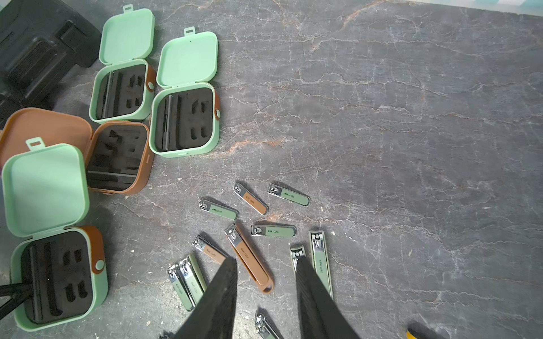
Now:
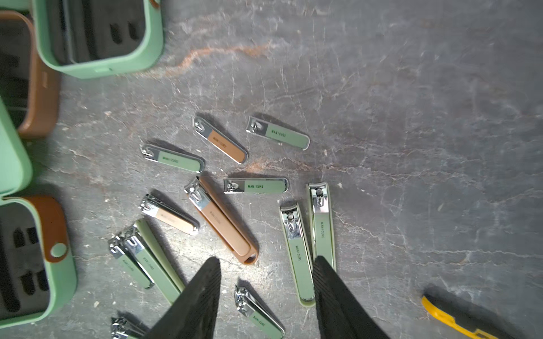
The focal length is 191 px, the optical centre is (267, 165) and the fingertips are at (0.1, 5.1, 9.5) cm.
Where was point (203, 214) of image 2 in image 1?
[236, 250]
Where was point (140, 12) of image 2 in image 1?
[209, 121]
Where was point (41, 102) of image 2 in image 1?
[142, 171]
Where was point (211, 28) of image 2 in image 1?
[248, 130]
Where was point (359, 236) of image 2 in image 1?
[350, 274]
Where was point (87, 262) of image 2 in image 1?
[148, 286]
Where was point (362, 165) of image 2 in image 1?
[348, 219]
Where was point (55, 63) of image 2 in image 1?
[156, 150]
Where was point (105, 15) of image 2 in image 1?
[187, 123]
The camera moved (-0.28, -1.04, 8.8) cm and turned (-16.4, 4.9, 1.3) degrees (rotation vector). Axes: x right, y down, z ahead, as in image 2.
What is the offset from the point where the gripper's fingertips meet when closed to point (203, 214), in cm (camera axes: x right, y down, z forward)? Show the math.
Match in image 1: (236, 250)
Lens distortion: small, but non-square pixels can throw off triangulation
Estimated depth ≈ 16.9 cm
Right of the camera ≈ -5.7 cm
Down from the camera ≈ 4.1 cm
From the fingertips = (right, down, depth) - fingertips = (-5.7, 4.1, 16.9) - (0.1, 5.1, 9.5) = (-5.8, -1.0, 7.4) cm
Between the fingers? no
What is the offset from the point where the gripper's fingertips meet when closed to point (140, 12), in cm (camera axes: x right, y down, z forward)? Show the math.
Match in image 1: (209, 121)
Lens distortion: small
Corrected for the turn = (209, 121) rotated by (16.4, -4.9, -1.3) degrees = (180, 57)
Disparity in y = 57 - 12 = 45 px
Pixels from centre = 57 - 165 = -108 px
Depth = (focal length × move down - pixels from centre × move ahead) / disparity = (191 × (-1.04) - (-108) × 8.8) / 45 = (-198.64 - (-950.4)) / 45 = 751.76 / 45 = 16.7 cm
Right of the camera ≈ -11.1 cm
Down from the camera ≈ -12.5 cm
From the fingertips = (right, down, depth) - fingertips = (-11.1, -12.5, 16.7) - (0.1, 5.1, 9.5) = (-11.2, -17.6, 7.2) cm
Between the fingers? no
